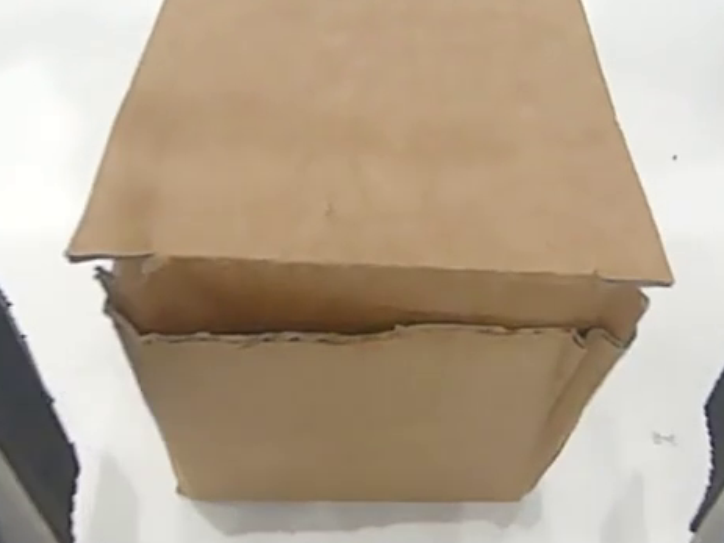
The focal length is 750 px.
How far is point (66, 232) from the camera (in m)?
0.210
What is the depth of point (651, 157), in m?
0.232
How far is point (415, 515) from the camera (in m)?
0.169
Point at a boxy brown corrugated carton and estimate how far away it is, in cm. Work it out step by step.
Pixel: (366, 221)
Edges: (80, 222), (664, 257)
Size in the image = sqrt((664 - 80)**2 + (257 - 222)**2) = 585 px
Real size ~ 7.8 cm
Depth = focal length * real size / size in the image = 750 * 7.8 / 585 = 10.0 cm
